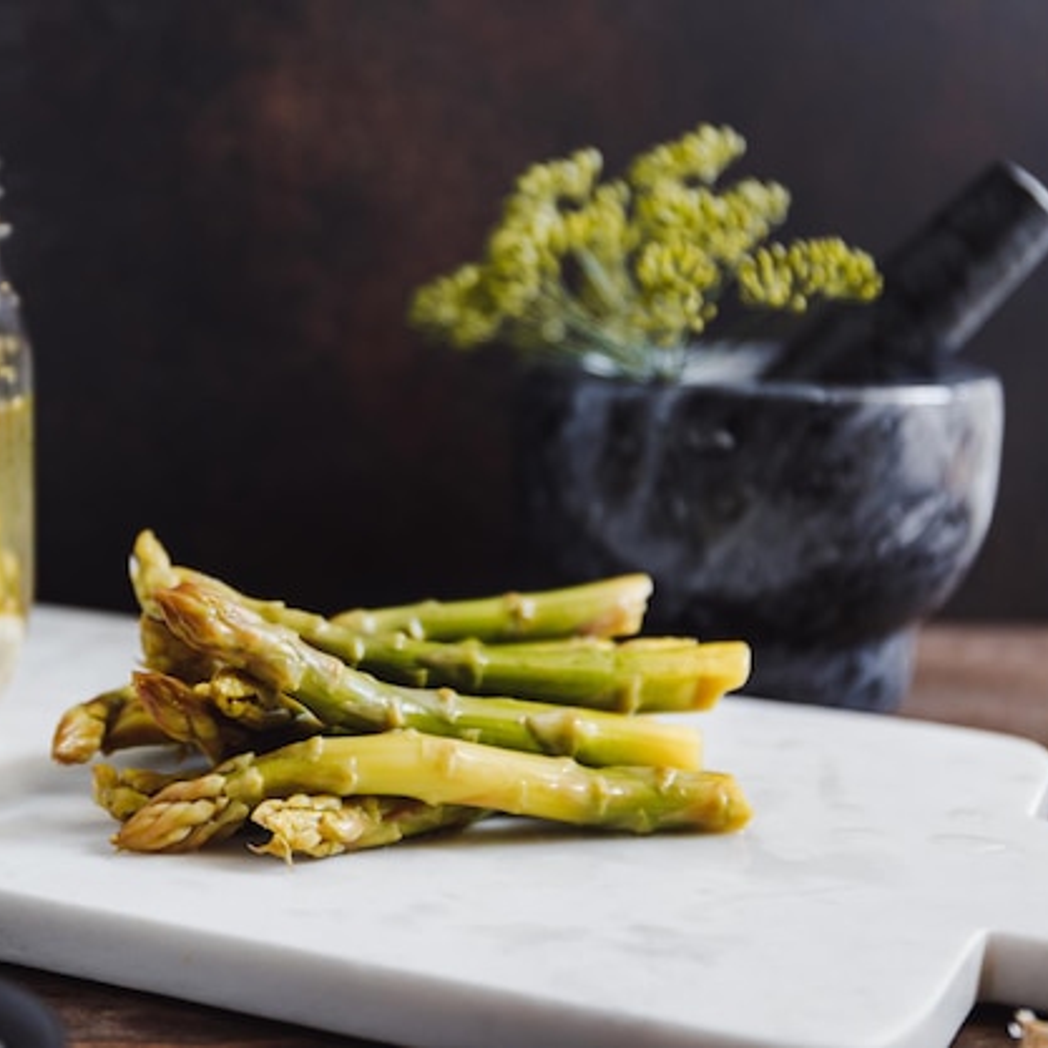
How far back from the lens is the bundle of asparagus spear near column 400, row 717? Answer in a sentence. The depth of the bundle of asparagus spear near column 400, row 717 is 58.8 cm.
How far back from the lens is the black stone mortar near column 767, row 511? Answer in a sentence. The depth of the black stone mortar near column 767, row 511 is 68.8 cm.
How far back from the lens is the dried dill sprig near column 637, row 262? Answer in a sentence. The depth of the dried dill sprig near column 637, row 262 is 73.6 cm.
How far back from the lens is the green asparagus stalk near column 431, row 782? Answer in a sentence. The depth of the green asparagus stalk near column 431, row 782 is 57.2 cm.
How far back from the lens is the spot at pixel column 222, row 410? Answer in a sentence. The depth of the spot at pixel column 222, row 410 is 81.9 cm.
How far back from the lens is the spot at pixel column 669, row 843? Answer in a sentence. The depth of the spot at pixel column 669, row 843 is 57.9 cm.
